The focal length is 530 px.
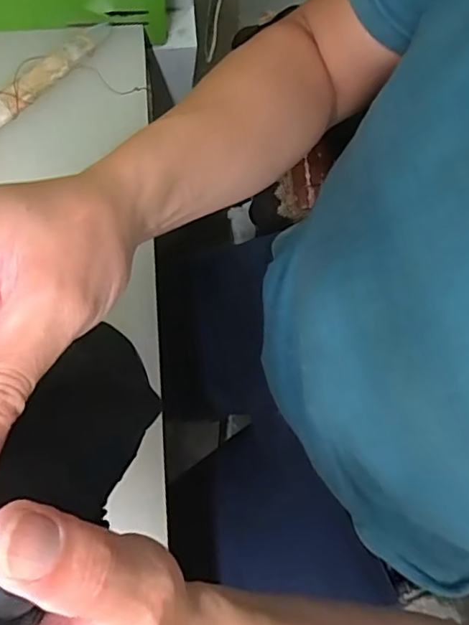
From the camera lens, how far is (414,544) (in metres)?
0.472

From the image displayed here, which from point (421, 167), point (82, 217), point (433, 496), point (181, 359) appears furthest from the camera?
point (181, 359)

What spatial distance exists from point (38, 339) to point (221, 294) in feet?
1.301

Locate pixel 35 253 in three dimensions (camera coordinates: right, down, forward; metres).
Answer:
(-0.071, -0.021, 0.179)

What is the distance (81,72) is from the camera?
1.461 ft

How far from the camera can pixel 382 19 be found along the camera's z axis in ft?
0.981

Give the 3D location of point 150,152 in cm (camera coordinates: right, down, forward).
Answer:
(-4.1, -7.9, 24.7)

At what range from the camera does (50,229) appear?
18.3 centimetres

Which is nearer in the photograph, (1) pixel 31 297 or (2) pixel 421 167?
(1) pixel 31 297

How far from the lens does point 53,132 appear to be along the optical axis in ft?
1.435

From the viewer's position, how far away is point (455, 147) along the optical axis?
24.8 cm

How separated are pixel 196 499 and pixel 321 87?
1.540 ft

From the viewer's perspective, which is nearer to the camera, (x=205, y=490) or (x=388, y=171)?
(x=388, y=171)

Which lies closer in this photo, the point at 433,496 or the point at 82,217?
the point at 82,217

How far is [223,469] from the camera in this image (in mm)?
642

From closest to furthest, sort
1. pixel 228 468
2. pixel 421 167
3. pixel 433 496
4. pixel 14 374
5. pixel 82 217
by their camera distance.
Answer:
pixel 14 374, pixel 82 217, pixel 421 167, pixel 433 496, pixel 228 468

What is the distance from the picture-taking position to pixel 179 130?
10.30 inches

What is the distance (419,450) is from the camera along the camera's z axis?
0.340 metres

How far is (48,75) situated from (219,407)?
1.303 feet

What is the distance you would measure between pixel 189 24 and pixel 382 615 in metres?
0.510

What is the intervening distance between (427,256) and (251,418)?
41.1cm

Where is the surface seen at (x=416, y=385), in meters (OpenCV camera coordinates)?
(0.096, 0.036, 0.316)
